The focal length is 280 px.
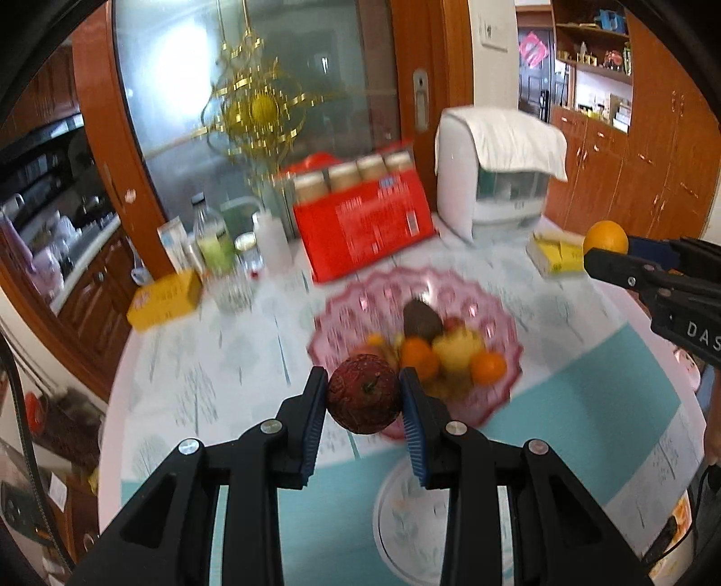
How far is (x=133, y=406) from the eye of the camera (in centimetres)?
35.8

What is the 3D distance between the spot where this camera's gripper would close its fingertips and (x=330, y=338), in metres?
0.247

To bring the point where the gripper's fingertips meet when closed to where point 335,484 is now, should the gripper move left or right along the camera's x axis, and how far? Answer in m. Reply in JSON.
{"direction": "left", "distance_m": 0.027}

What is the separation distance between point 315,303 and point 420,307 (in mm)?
196

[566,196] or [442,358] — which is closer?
[442,358]

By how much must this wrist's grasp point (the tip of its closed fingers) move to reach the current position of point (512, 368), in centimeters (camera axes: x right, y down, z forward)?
(18.4, 4.1, 16.0)

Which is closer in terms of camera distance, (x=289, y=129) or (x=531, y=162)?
(x=531, y=162)

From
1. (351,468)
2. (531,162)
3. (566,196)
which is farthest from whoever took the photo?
(566,196)

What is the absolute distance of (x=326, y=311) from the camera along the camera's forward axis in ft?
1.278

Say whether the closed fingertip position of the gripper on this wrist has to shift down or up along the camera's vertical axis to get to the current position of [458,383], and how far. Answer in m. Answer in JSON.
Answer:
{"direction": "down", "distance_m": 0.058}

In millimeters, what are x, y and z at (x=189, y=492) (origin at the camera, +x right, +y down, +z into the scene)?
(-40, 44, 45)

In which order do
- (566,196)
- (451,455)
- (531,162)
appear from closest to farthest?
1. (451,455)
2. (531,162)
3. (566,196)

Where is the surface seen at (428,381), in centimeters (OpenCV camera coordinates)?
(8.2, 8.9, 31.1)

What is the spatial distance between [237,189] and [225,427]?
513mm

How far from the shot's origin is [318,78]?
43.7 centimetres

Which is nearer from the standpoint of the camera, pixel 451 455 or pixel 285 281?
pixel 451 455

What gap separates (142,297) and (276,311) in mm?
352

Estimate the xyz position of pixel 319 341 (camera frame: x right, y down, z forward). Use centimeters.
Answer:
(-5.1, 4.6, 35.9)

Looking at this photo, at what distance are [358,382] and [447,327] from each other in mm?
298

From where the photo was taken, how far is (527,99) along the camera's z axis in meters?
1.901

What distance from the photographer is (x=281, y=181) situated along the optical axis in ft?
1.446

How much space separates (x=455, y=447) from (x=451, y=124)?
1.840 feet

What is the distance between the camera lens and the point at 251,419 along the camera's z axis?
0.347 metres

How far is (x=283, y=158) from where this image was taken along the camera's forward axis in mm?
540

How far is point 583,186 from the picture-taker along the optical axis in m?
1.370

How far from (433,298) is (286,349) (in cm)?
24.8

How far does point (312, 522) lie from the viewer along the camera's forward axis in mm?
246
